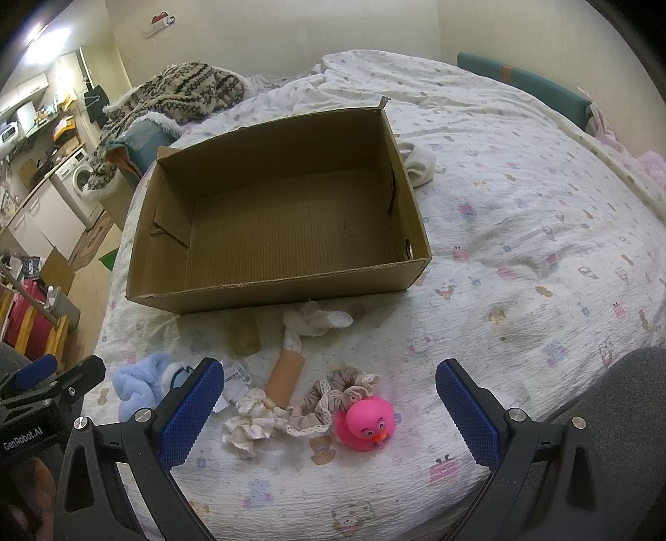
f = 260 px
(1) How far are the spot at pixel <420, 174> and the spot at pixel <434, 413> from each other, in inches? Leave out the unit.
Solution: 11.7
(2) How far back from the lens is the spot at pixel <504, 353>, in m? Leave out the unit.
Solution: 0.191
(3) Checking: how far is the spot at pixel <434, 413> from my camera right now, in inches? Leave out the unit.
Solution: 6.8
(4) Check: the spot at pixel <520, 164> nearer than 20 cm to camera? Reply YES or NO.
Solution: NO
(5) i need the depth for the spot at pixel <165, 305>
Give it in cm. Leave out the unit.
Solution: 22.3
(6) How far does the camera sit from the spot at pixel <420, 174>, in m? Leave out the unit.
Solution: 0.318
